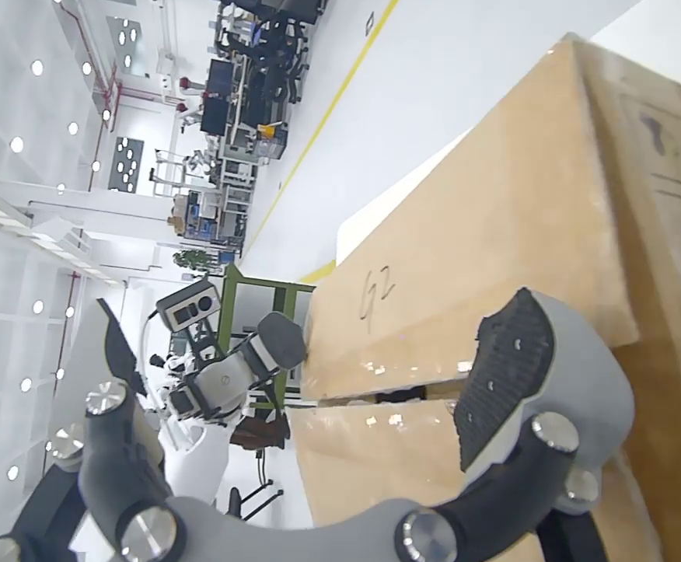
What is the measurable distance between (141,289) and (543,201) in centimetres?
696.1

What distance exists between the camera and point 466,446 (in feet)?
0.27

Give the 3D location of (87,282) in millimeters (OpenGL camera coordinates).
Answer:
(-4643, -38, -6325)

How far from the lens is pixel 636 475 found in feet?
0.34

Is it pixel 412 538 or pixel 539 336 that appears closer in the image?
pixel 412 538

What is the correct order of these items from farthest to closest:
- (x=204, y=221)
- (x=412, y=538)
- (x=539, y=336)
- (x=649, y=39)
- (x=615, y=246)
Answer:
(x=204, y=221) → (x=649, y=39) → (x=615, y=246) → (x=539, y=336) → (x=412, y=538)

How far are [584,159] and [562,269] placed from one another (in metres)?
0.04

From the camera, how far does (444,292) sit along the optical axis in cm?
19.0

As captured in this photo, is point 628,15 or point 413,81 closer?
point 628,15

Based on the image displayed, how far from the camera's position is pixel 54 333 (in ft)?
19.09

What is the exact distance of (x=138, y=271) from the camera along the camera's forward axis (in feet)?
20.05

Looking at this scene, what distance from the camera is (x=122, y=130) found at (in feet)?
18.30

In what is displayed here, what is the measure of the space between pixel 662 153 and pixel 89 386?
18.5 cm

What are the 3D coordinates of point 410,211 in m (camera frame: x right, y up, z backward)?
(0.042, 0.042, -0.231)

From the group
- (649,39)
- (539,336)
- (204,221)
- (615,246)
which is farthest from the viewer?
(204,221)

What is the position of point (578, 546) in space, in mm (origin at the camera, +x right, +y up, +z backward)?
(45, -50, -69)

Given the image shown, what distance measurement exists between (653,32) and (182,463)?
616 mm

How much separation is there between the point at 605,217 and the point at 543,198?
2.7 cm

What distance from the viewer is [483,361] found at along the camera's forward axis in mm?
90

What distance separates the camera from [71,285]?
6.24 meters

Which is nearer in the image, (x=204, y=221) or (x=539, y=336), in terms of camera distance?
(x=539, y=336)

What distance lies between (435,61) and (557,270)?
1.80 m

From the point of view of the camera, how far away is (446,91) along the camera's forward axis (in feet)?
4.99
